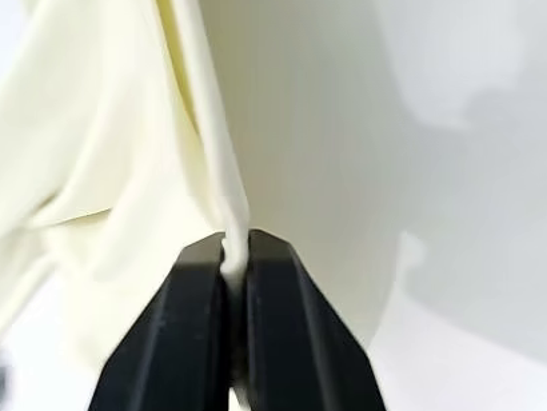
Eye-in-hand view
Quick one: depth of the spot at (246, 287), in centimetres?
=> 7.4 cm
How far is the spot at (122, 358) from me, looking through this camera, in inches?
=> 2.4 in
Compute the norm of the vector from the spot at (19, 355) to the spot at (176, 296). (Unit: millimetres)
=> 344 mm
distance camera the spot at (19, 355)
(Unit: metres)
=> 0.327 m
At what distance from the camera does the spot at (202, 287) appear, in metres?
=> 0.068 m
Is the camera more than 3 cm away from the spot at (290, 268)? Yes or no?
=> yes
